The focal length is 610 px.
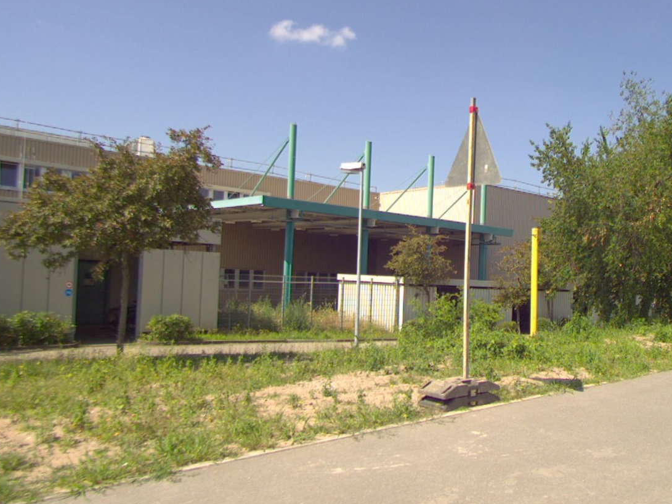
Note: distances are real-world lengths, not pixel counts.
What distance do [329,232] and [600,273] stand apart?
27735mm

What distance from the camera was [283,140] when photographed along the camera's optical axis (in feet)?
99.2

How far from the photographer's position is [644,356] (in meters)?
7.97

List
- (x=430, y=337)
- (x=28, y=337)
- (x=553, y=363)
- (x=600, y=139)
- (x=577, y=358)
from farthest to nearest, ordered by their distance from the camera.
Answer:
(x=600, y=139) → (x=28, y=337) → (x=430, y=337) → (x=577, y=358) → (x=553, y=363)

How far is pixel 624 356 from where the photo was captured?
8236mm

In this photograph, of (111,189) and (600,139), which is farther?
(600,139)

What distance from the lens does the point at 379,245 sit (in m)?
48.7

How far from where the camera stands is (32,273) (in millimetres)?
17356

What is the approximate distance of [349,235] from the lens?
47.4m

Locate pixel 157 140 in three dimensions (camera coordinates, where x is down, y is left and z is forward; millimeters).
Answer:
(-2187, 3580, 13040)

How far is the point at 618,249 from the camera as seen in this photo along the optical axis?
14504 mm

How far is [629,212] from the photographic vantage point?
51.7 ft

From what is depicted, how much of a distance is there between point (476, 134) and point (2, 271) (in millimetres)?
14844

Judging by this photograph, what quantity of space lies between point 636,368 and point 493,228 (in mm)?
29528

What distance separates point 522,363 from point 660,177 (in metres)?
8.81

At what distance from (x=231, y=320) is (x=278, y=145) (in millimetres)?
11769

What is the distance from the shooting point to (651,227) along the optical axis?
47.2 ft

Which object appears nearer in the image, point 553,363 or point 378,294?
point 553,363

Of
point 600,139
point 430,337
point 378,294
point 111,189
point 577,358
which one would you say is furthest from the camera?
point 378,294

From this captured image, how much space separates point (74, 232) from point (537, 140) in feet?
37.7

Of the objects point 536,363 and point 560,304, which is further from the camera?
point 560,304

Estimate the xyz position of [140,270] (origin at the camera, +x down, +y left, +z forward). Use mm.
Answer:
(551, 5717, 18940)

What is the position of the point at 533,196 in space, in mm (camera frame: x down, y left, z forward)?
(-3933, -14648, 43921)
